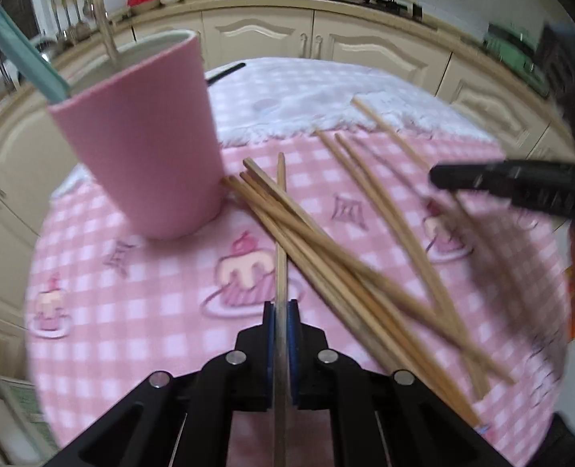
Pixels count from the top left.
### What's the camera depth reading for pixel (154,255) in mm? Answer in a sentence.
As far as I can tell, pixel (154,255) is 142 mm from the camera.

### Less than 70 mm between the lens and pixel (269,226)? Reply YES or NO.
NO.

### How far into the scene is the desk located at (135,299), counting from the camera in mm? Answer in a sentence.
The desk located at (135,299) lies at roughly 126 mm from the camera.

